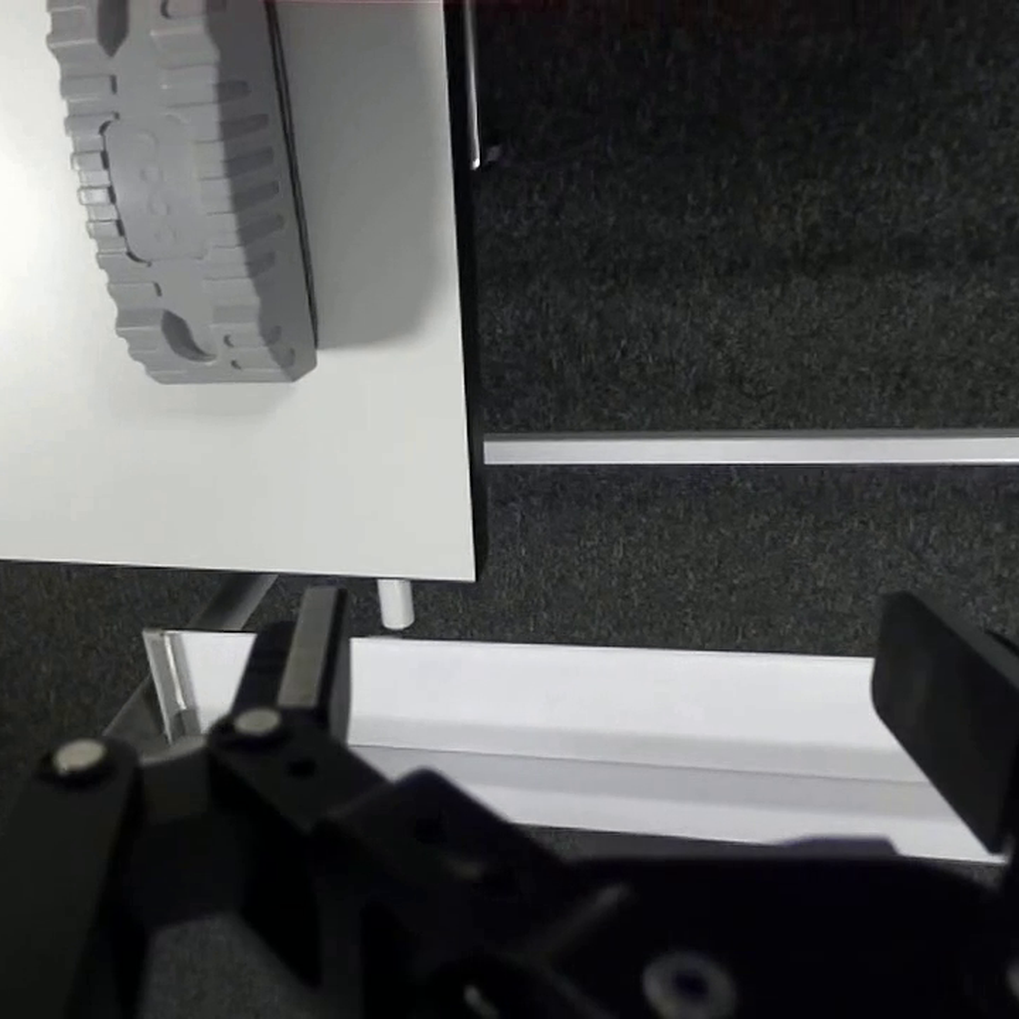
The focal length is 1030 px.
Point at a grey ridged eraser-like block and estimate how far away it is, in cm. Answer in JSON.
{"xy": [171, 72], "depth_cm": 28.4}
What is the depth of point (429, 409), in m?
0.375
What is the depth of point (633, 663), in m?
0.504
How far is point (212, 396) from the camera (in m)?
0.391
